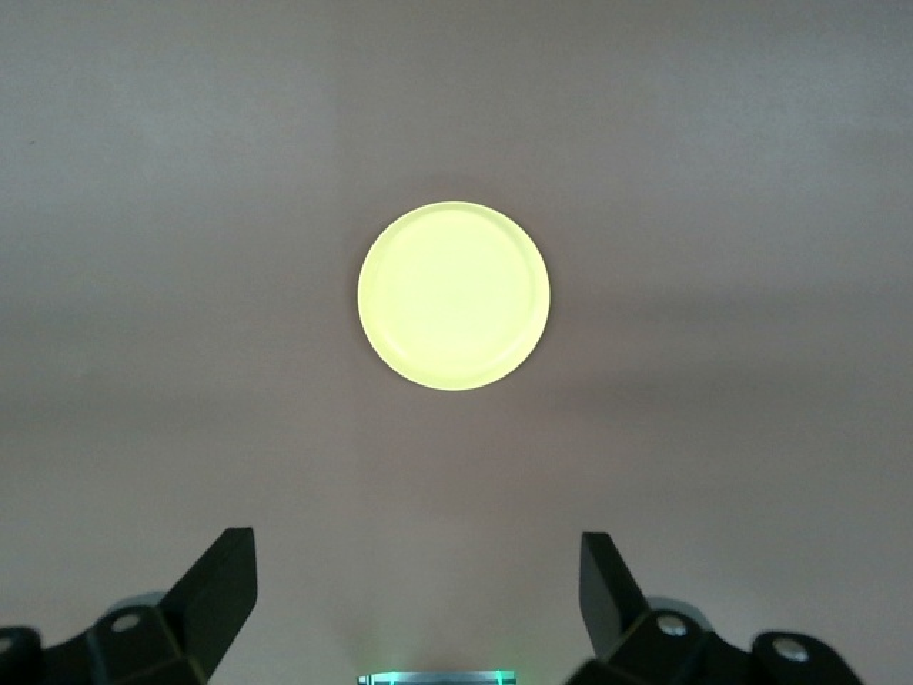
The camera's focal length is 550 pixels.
### How far from the camera would you say the yellow plate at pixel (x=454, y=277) is? Tell me briefly.
The yellow plate is at a depth of 544 mm.

### How far left or right of the fingertips is the yellow plate? Use a full sentence.
The side offset from the fingertips to the yellow plate works out to 9 mm to the right.

